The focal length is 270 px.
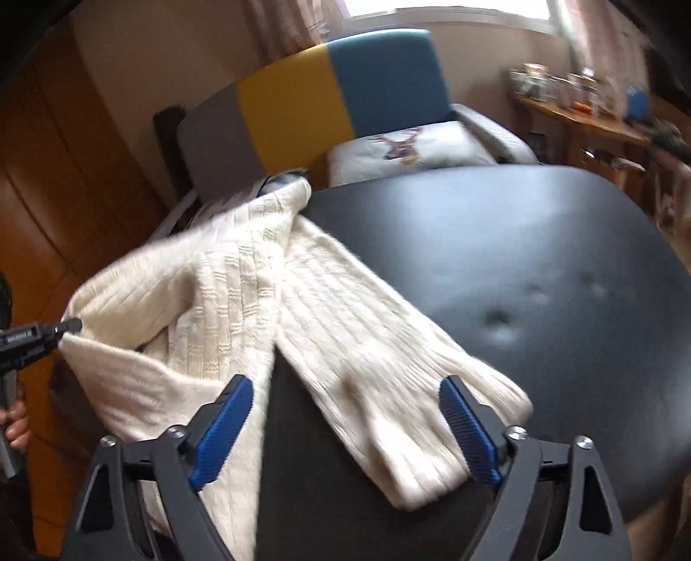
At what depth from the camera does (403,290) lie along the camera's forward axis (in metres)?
0.290

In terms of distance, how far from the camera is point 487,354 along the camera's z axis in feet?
0.709

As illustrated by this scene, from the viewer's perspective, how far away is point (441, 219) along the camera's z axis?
349 mm

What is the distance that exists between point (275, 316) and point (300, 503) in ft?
0.624

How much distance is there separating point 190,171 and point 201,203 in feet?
0.541

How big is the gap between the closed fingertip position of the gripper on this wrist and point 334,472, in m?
0.114

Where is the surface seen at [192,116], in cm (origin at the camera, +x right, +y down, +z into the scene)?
(-64.9, -79.0, 78.7)

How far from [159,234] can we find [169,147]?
19.05 inches

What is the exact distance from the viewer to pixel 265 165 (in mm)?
935

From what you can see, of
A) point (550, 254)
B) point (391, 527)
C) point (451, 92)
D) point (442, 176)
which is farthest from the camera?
point (451, 92)

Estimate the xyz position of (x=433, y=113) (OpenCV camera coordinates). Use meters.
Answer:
(0.327, -0.692, 0.760)

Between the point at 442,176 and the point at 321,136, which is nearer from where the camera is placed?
the point at 442,176

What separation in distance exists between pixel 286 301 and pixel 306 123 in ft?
2.778

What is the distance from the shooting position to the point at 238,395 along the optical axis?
0.099 m

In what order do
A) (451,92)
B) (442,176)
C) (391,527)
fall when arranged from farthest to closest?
1. (451,92)
2. (442,176)
3. (391,527)

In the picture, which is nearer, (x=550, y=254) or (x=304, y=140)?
(x=550, y=254)

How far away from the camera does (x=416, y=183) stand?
432 millimetres

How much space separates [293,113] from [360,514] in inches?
43.06

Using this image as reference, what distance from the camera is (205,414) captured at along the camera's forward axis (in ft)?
0.268

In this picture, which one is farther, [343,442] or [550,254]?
[550,254]

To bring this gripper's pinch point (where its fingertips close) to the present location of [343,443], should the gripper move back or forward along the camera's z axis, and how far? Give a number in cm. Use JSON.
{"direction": "forward", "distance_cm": 6.3}

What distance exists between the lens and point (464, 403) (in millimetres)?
89

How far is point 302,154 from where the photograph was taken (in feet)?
2.960

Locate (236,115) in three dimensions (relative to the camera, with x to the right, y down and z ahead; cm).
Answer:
(-42.6, -73.2, 79.3)

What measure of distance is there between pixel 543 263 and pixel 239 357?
362 mm

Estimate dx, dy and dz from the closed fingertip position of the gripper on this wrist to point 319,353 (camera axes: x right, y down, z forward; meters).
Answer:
(-0.025, 0.013, 0.117)

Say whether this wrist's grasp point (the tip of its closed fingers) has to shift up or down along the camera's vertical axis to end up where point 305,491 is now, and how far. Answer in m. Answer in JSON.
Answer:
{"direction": "down", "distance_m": 0.119}
